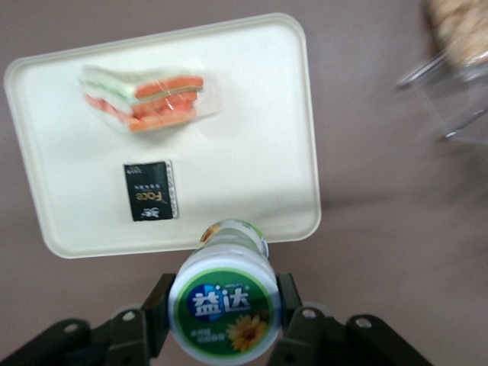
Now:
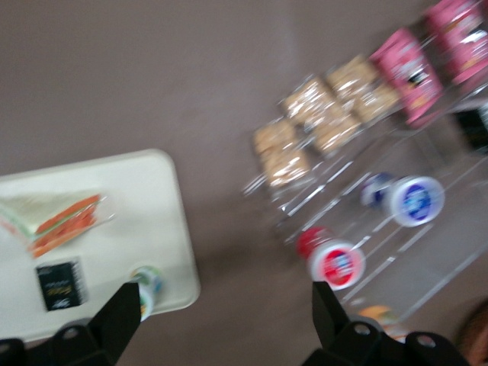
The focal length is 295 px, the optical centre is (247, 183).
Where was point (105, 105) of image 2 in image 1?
out of view
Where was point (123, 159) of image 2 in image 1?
[237, 31]
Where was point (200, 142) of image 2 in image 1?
[344, 8]
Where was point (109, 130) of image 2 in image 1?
out of view
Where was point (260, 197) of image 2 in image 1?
[423, 94]
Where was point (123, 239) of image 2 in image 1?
[227, 142]
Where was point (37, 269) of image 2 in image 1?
[125, 166]
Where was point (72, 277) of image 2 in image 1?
[164, 180]
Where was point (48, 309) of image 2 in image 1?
[134, 218]
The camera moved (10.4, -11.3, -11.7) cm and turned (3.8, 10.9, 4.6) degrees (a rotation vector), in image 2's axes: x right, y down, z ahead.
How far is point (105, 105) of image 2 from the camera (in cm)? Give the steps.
Same point in image 1: out of view, so can't triangulate
Depth by eye ≈ 44.6 cm
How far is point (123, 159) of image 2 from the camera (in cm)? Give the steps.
Same point in image 1: (237, 31)
Lens distortion: small
With the camera's turn undone = (237, 31) rotated by (-3.8, -10.9, -4.6) degrees = (170, 55)
Parallax in y = 55 - 159 = -104 px
Pixels from centre = 55 - 183 = -128 px
Depth = (focal length · move down - pixels from centre · move ahead) / parallax = (295 · (-11.3) - (-128) · (-11.7)) / (-104) = (-3333.5 - 1497.6) / (-104) = -4831.1 / (-104) = 46.5 cm
